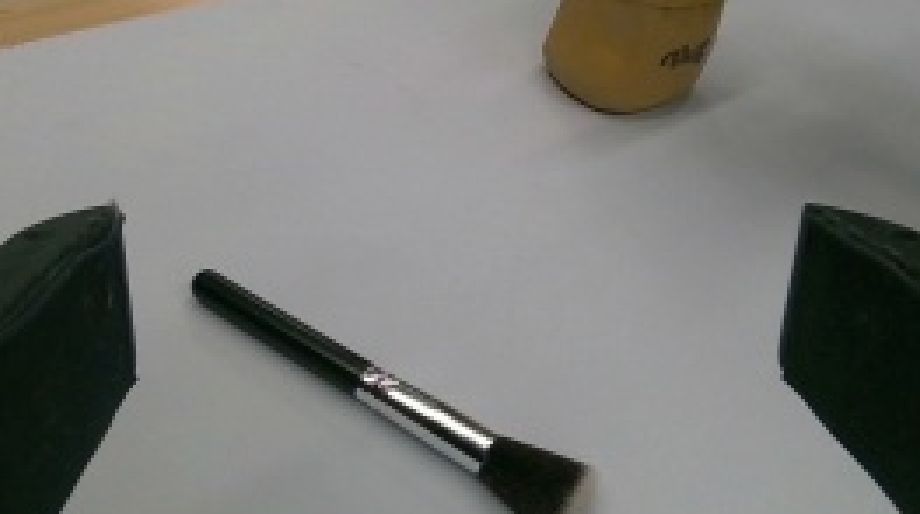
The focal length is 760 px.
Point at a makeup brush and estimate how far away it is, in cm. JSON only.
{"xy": [533, 480], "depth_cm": 21.7}
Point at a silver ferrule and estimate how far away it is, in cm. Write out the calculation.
Location: (432, 421)
Opposite edges: (362, 375), (485, 455)
Size in the image = sqrt((485 - 362)**2 + (455 - 375)**2) = 147 px
True size ~ 4.5 cm
Depth = focal length * true size / size in the image = 760 * 4.5 / 147 = 23.3 cm
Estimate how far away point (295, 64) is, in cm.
39.9
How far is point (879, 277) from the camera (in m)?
0.077
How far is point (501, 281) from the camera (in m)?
0.291
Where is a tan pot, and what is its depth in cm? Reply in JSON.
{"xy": [631, 33], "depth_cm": 35.5}
